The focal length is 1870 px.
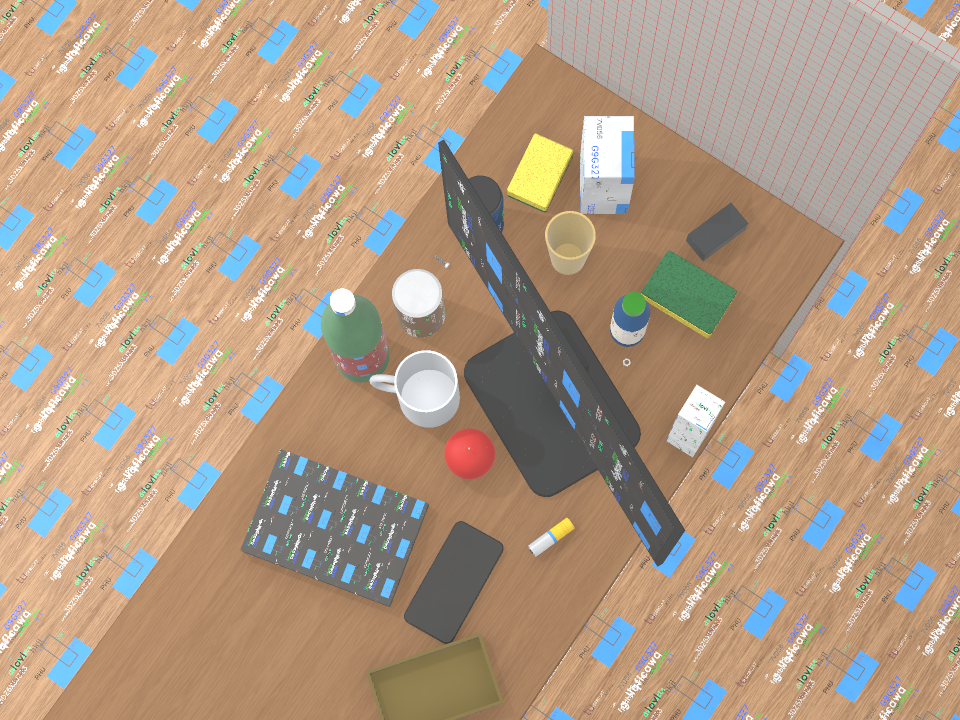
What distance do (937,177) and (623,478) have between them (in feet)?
4.978

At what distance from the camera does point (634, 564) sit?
132.54 inches

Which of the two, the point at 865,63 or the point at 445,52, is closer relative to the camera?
the point at 865,63

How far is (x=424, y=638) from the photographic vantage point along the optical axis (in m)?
2.476

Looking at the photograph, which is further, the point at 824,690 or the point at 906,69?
the point at 824,690

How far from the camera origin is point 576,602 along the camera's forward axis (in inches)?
97.74

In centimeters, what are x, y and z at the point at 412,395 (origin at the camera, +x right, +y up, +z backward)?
(-9.2, -4.8, -254.4)

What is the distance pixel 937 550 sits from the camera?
3.362 metres

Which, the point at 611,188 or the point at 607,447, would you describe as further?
the point at 611,188

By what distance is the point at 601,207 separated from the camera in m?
2.568

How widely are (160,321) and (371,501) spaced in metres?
1.114

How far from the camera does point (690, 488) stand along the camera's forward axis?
3.395 metres

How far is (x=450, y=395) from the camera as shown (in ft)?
8.343

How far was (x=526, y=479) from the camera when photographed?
251.1cm

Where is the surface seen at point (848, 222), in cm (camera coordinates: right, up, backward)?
(52.2, 19.5, -265.2)

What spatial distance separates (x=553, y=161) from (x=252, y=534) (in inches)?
25.83

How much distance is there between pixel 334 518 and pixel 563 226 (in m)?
0.498
